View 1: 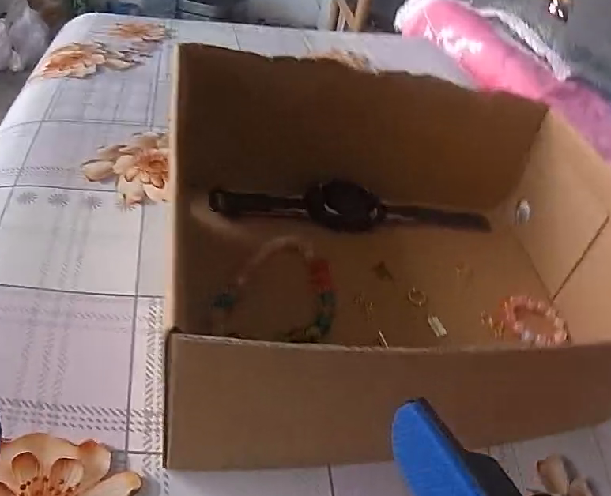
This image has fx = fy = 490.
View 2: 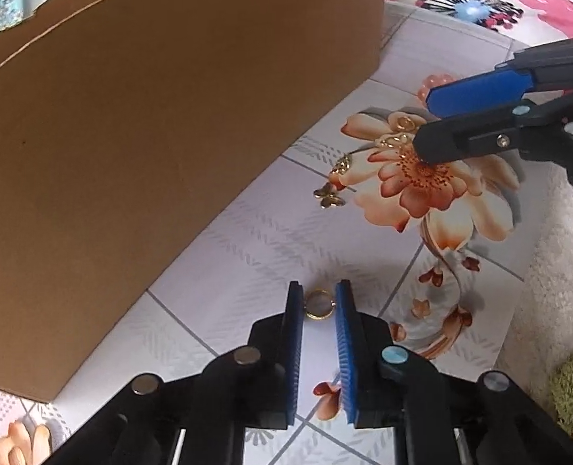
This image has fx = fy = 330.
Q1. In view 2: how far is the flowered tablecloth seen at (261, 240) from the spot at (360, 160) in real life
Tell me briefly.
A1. roughly 2.7 inches

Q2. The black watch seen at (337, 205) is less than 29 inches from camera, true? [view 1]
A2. yes

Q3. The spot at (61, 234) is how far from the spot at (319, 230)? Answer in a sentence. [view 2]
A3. They're about 4.2 inches apart.

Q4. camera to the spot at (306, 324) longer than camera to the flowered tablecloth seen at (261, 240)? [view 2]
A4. no

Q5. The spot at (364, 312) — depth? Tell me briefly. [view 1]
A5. Roughly 11.9 inches.

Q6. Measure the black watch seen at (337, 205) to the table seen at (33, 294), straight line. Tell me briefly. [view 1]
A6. Close to 8.4 inches.

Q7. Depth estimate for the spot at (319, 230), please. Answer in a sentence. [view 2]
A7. The depth is 5.9 inches.

